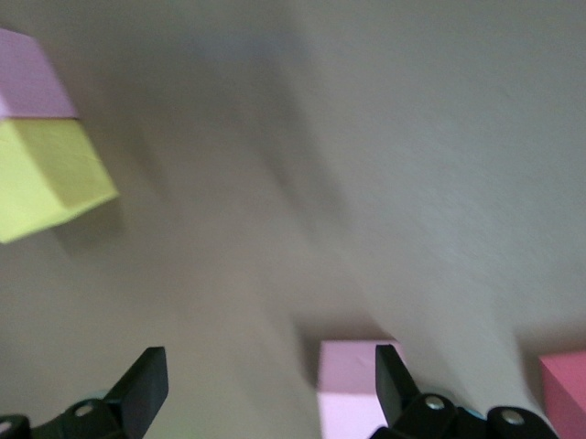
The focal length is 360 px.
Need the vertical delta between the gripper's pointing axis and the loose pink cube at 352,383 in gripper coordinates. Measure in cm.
Down by 6.3 cm
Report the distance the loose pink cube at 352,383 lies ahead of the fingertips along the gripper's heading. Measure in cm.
7.5 cm
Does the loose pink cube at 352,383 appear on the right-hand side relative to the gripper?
Yes
